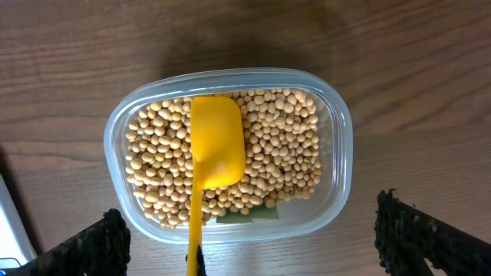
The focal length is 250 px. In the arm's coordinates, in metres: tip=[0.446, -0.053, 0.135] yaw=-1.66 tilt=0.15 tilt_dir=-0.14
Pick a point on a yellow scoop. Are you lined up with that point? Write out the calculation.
Yellow scoop: at (217, 135)
Going straight down, the gripper lands at: (242, 160)
Offset right in the image: about -0.016 m
Offset up in the image: about 0.018 m
Image right, in the arm's axes = (cos(yaw), sin(yaw)) = (cos(-1.66), sin(-1.66)) = (-0.089, -0.996)
Image up, in the arm's axes = (-sin(yaw), cos(yaw)) = (0.996, -0.089)
Move = offset right * image right + offset up * image up = -0.016 * (-0.089, -0.996) + 0.018 * (0.996, -0.089) = (0.019, 0.014) m
Target = tip + move = (0.446, -0.053) + (0.019, 0.014) = (0.465, -0.039) m
Distance to move = sqrt(0.019^2 + 0.014^2) = 0.024 m
Lined up (within 0.02 m)? 0.024 >= 0.02, so no
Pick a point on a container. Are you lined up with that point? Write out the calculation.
Container: at (305, 215)
Going straight down, the gripper lands at: (242, 160)
Offset right in the image: about 0.047 m
Offset up in the image: about -0.047 m
Image right, in the arm's axes = (cos(yaw), sin(yaw)) = (cos(-1.66), sin(-1.66)) = (-0.089, -0.996)
Image up, in the arm's axes = (-sin(yaw), cos(yaw)) = (0.996, -0.089)
Move = offset right * image right + offset up * image up = 0.047 * (-0.089, -0.996) + (-0.047) * (0.996, -0.089) = (-0.051, -0.043) m
Target = tip + move = (0.446, -0.053) + (-0.051, -0.043) = (0.395, -0.096) m
Distance to move = sqrt((-0.051)^2 + (-0.043)^2) = 0.067 m
Lined up (within 0.02 m)? 0.067 >= 0.02, so no
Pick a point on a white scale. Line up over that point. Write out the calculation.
White scale: at (18, 253)
Going straight down, the gripper lands at: (242, 160)
Offset right in the image: about -0.231 m
Offset up in the image: about -0.125 m
Image right, in the arm's axes = (cos(yaw), sin(yaw)) = (cos(-1.66), sin(-1.66)) = (-0.089, -0.996)
Image up, in the arm's axes = (-sin(yaw), cos(yaw)) = (0.996, -0.089)
Move = offset right * image right + offset up * image up = -0.231 * (-0.089, -0.996) + (-0.125) * (0.996, -0.089) = (-0.104, 0.241) m
Target = tip + move = (0.446, -0.053) + (-0.104, 0.241) = (0.342, 0.188) m
Distance to move = sqrt((-0.104)^2 + 0.241^2) = 0.262 m
Lined up before moving (within 0.02 m)? 0.262 >= 0.02, so no
